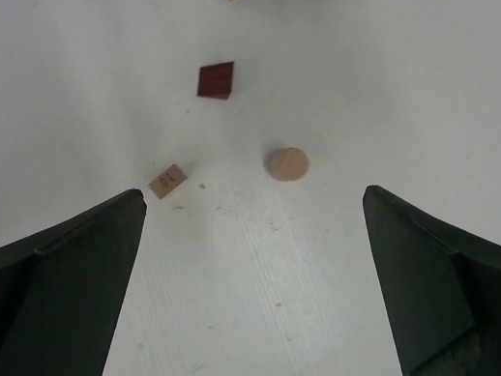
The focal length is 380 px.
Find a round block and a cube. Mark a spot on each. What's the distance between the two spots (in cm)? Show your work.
Round block: pixel (286, 163), depth ≈ 33.7 cm
Cube: pixel (216, 79), depth ≈ 34.7 cm
Gap in the image plane ≈ 9.9 cm
Depth gap = 34.7 - 33.7 = 1.0 cm
Straight-line distance = √(gap in the image plane² + depth gap²) = √(9.9² + 1.0²) = 10.0 cm
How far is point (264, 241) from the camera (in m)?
0.353
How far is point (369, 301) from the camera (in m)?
0.368
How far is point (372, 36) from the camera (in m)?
0.405
